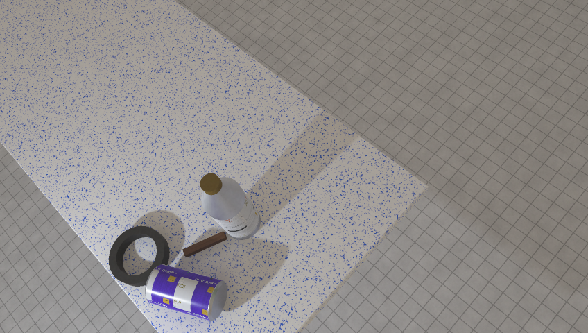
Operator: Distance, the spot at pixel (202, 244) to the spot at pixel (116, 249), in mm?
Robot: roughly 159 mm
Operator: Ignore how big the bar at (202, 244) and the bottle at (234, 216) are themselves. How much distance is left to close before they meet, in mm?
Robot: roughly 4 mm
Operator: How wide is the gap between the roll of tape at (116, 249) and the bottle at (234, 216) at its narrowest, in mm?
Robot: roughly 109 mm
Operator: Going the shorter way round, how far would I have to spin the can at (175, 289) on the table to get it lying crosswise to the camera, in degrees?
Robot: roughly 16 deg
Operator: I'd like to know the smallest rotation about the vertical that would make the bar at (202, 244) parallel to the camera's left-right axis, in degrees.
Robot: roughly 22 deg
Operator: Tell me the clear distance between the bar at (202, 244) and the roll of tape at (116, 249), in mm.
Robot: roughly 29 mm
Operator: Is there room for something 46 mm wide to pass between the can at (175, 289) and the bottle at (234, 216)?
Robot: yes
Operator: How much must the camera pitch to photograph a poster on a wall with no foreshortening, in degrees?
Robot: roughly 64 deg
